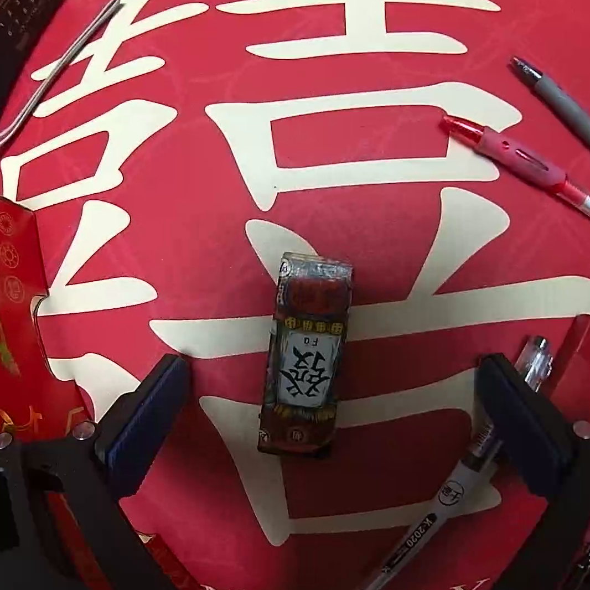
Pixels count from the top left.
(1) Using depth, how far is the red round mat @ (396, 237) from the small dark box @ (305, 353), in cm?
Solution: 5.0
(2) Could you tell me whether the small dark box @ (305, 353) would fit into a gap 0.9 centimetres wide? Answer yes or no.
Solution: no
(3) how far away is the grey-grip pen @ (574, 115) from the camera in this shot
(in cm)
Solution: 11.6
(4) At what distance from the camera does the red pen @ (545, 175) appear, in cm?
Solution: 11.1
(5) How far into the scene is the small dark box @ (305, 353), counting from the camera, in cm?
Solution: 10.1
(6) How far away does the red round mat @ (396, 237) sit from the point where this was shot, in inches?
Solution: 4.6
